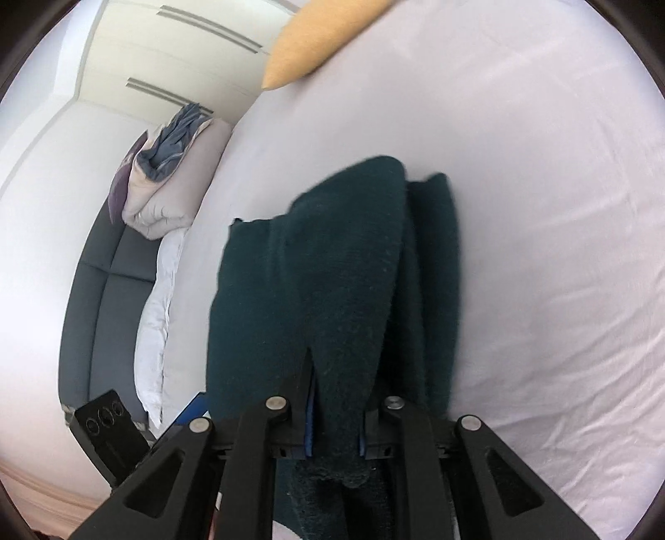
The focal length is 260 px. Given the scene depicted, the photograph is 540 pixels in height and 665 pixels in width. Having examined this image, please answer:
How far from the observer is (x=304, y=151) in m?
0.396

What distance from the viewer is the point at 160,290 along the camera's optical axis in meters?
1.125

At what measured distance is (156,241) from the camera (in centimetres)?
142.4

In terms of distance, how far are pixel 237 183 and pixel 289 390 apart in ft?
2.443

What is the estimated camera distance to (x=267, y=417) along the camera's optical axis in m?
0.075

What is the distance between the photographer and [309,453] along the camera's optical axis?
0.236ft

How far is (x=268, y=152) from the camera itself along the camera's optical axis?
21.85 inches

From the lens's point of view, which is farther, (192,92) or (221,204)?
(192,92)

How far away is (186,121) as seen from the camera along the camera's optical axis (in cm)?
100.9

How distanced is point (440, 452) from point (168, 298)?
133.7 cm

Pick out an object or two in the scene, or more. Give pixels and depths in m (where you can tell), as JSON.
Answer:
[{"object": "grey sofa", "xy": [108, 298]}, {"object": "folded duvet", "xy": [166, 182], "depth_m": 1.008}, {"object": "garment", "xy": [333, 257]}]

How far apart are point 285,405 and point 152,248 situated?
1.816 metres

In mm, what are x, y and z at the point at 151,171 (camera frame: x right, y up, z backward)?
(-878, 577, -915)

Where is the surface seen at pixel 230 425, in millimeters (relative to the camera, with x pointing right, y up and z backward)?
(-35, -46, -75)

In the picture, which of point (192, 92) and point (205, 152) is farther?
point (192, 92)

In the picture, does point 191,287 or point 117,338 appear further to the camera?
point 117,338

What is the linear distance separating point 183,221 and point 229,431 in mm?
1372

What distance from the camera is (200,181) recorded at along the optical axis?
114.0cm
